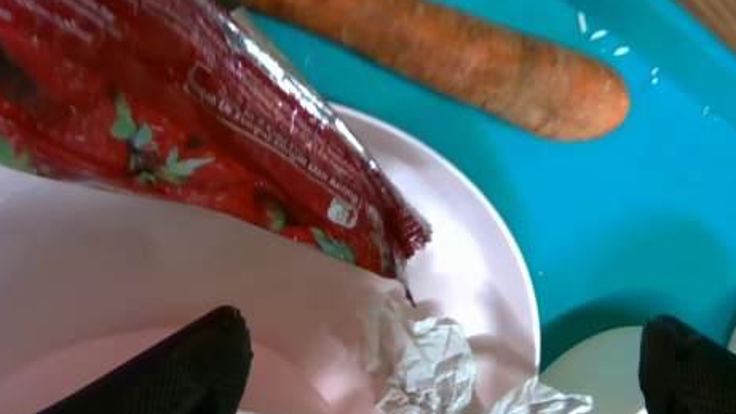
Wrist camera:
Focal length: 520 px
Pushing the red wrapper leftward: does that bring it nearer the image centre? No.
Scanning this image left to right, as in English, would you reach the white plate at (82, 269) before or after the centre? Before.
